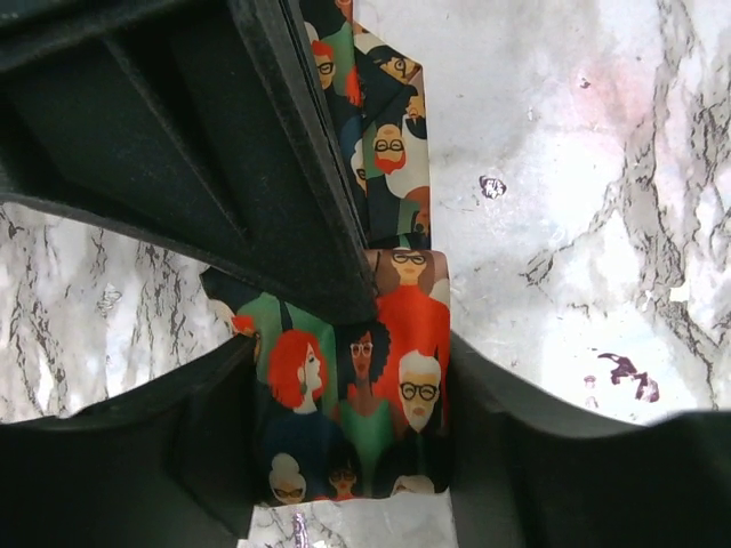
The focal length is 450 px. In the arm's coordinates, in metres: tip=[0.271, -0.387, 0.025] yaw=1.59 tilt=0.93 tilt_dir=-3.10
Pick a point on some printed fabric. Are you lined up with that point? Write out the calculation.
Printed fabric: pixel (351, 396)
Going straight down, the gripper lands at: (349, 335)
Offset right in the image ≈ 0.003 m
Offset up in the image ≈ -0.012 m
Image right, in the arm's axes = (cos(yaw), sin(yaw)) = (cos(1.59), sin(1.59)) = (-0.019, 1.000)
Image up, in the arm's axes = (-sin(yaw), cos(yaw)) = (-1.000, -0.019)
Move = offset right × image right + offset up × image up = 0.003 × (-0.019, 1.000) + (-0.012) × (-1.000, -0.019) = (0.012, 0.003) m
New position = tip + move = (0.271, -0.387) + (0.012, 0.003) = (0.283, -0.384) m
Distance to move = √(0.012² + 0.003²) = 0.012 m
Lined up (within 0.02 m)? 0.012 < 0.02, so yes
